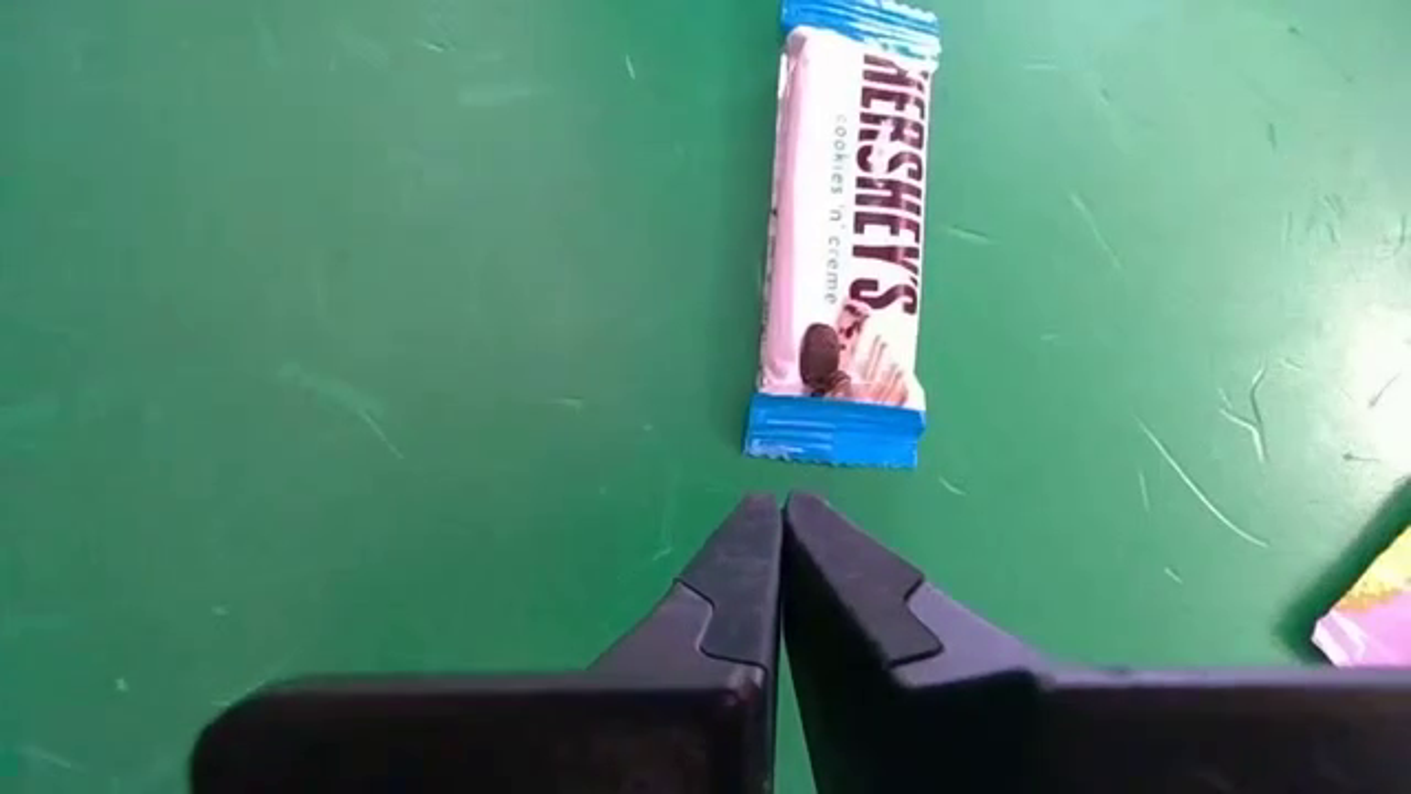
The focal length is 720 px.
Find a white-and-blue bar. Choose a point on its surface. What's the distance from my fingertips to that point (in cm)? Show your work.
Where the fingertips would meet: pixel (787, 519), depth ≈ 10.9 cm
White-and-blue bar: pixel (847, 239), depth ≈ 13.0 cm
Ahead = object depth - fingertip depth = 13.0 - 10.9 = 2.1 cm
Right of the fingertips ≈ 1.3 cm
Down from the fingertips ≈ -4.7 cm
Straight-line distance = √(ahead² + right² + down²) = √(2.1² + 1.3² + (-4.7)²) = 5.3 cm
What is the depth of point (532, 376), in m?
0.13
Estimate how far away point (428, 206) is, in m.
0.13
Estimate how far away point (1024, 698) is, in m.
0.04
